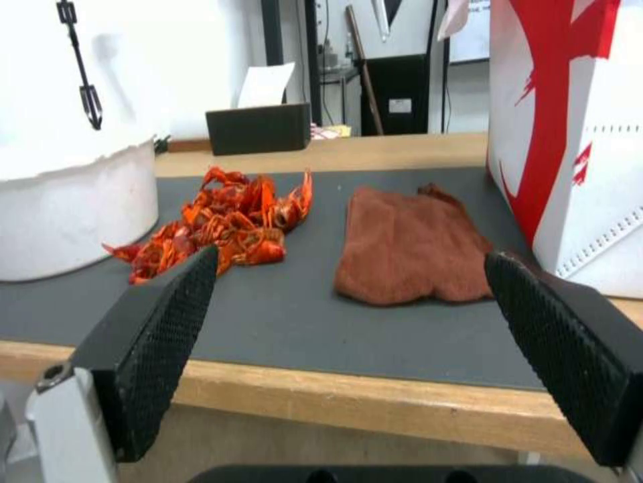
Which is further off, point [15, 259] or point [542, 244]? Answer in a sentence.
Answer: Point [15, 259] is more distant.
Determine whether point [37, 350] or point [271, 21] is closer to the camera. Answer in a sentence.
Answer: The closer one is point [37, 350].
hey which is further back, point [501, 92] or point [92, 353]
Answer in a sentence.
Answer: It would be point [501, 92].
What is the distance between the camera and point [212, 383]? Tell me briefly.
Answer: Estimated at 228 mm.
